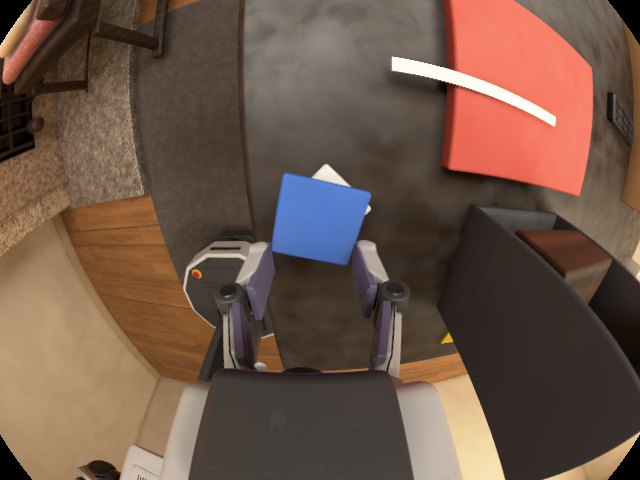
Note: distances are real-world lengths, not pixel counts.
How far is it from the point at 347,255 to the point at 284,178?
60 mm

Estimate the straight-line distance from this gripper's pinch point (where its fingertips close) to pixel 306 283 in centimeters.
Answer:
8.1

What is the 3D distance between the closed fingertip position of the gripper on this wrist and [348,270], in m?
0.08

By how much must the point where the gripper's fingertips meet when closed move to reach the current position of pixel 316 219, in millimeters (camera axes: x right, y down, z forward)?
(3, -29, -8)

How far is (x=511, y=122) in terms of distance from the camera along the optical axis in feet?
0.39

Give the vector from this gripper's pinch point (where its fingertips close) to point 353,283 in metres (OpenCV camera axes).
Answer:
(0.037, 0.024, 0.078)

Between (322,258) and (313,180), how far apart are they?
0.161ft

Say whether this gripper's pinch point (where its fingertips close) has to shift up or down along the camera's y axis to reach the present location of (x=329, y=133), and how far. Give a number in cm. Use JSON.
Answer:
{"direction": "up", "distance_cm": 9.2}

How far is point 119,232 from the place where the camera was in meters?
1.05

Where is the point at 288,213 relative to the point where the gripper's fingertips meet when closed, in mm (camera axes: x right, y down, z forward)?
(-13, -32, -10)

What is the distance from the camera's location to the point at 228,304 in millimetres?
92

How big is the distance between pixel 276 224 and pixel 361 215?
0.161ft

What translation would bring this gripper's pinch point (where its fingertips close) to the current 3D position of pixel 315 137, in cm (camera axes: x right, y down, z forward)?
(0.1, -8.9, 1.2)

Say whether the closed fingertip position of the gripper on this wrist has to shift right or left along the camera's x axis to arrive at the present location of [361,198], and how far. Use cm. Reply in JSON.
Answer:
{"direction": "right", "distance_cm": 2.7}

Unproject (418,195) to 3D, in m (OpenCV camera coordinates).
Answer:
(0.080, -0.036, 0.169)

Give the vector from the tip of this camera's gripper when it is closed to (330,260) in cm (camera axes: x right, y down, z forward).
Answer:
(1.1, -0.5, 0.6)

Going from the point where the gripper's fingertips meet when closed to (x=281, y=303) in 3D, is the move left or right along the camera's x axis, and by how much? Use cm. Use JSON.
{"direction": "left", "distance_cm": 3.5}

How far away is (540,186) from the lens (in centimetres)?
15.9

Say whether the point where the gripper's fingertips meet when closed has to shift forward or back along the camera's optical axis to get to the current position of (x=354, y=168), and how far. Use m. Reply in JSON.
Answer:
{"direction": "forward", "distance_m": 0.024}

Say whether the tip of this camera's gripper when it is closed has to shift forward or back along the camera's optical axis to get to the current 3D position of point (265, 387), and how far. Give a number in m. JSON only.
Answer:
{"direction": "back", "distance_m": 0.106}
